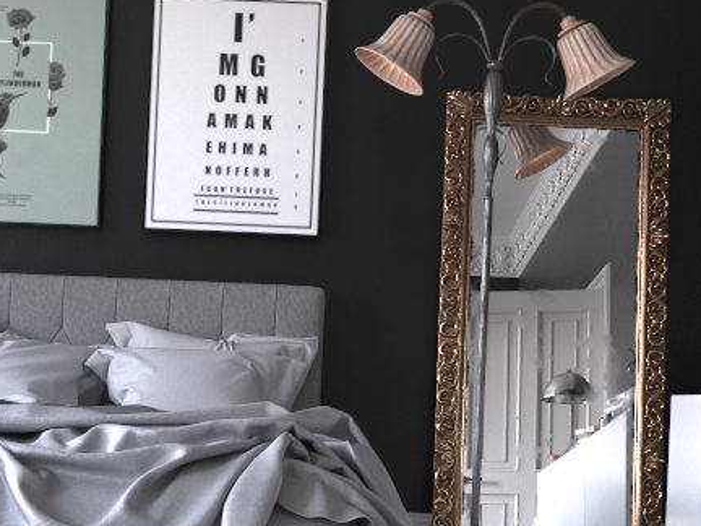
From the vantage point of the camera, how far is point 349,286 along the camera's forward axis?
6.41 metres

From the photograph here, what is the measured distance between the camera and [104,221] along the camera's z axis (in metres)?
6.39

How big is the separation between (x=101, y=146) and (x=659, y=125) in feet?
8.06

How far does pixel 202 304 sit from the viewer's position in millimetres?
6206

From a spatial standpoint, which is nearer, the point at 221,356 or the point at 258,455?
the point at 258,455

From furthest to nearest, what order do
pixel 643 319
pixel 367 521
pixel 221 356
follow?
pixel 643 319, pixel 221 356, pixel 367 521

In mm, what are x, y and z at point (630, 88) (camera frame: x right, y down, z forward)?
(1234, -762, 6548)

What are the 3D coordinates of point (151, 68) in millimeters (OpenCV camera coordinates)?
(-876, -848, 6412)

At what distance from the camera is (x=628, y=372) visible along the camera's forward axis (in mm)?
6294

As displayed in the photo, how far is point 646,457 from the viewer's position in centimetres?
621

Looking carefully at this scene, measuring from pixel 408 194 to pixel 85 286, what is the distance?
1.48m

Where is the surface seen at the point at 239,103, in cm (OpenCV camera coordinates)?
(-49, -70, 642)

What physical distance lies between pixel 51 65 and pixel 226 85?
0.78m

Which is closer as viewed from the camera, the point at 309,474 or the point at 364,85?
the point at 309,474

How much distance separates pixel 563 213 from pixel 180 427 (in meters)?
3.04

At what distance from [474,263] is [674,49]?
1.31 meters

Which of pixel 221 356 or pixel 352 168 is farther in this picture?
pixel 352 168

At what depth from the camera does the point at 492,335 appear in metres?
6.29

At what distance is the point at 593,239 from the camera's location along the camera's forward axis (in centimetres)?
640

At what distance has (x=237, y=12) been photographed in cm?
645

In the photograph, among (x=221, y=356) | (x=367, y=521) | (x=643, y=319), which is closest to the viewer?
(x=367, y=521)

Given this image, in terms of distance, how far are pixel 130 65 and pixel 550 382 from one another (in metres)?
2.32

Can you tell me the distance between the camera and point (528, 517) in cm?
615
